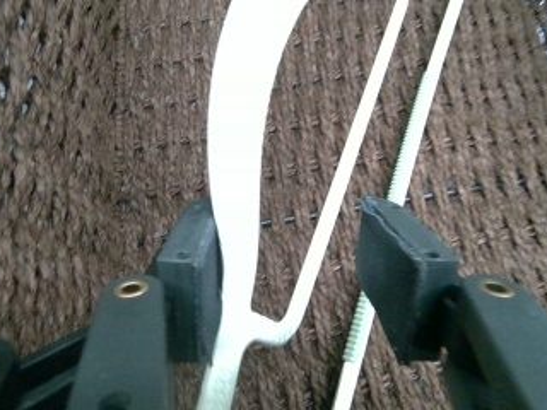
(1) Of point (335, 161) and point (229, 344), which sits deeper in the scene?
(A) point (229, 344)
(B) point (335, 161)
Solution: (B)
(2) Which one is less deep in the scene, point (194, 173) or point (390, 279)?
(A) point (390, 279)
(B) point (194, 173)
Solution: (A)
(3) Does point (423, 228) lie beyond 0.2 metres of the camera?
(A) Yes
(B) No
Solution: (B)
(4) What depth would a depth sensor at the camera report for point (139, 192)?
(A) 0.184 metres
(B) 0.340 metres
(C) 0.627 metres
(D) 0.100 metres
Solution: (A)
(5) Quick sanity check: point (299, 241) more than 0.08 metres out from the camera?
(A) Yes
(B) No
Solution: (A)
